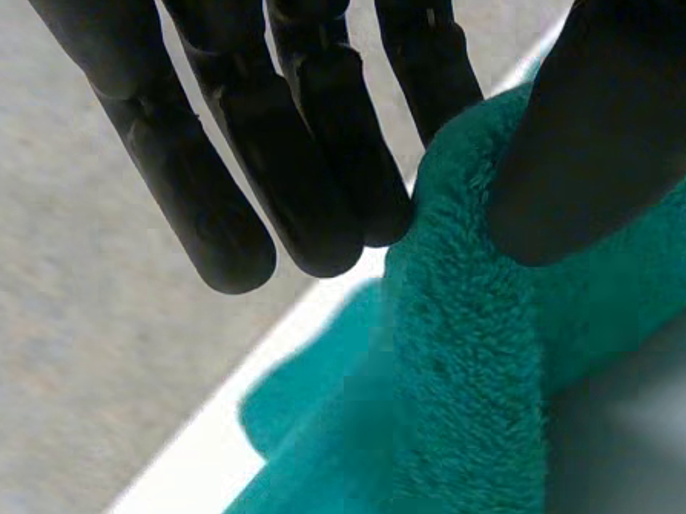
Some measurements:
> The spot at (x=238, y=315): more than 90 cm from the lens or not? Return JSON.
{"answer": false}
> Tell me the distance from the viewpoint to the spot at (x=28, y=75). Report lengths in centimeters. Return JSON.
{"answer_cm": 64.1}
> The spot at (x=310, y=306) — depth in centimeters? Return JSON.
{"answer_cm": 66.9}
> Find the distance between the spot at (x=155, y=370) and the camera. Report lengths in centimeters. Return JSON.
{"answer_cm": 67.5}
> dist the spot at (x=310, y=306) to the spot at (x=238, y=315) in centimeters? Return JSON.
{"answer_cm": 9.1}
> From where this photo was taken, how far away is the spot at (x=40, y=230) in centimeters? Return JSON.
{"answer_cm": 64.3}
